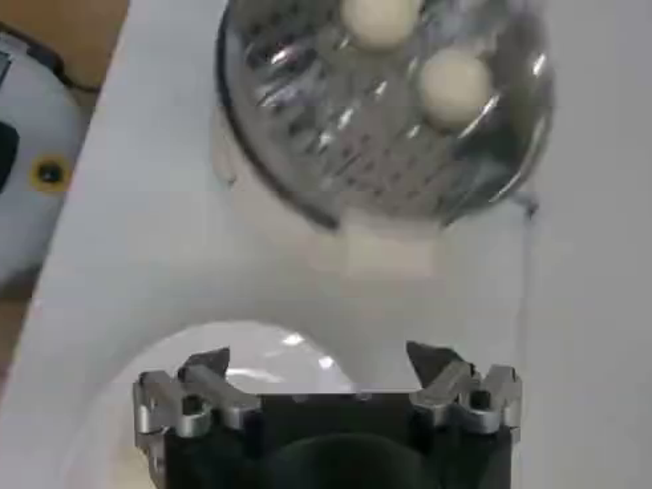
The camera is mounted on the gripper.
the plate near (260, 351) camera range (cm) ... 46.1
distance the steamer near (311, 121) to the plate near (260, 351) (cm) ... 24.2
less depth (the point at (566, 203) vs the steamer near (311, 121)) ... steamer near (311, 121)
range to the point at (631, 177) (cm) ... 53.1
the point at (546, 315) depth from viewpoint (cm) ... 60.2
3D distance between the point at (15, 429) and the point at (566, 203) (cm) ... 70.4
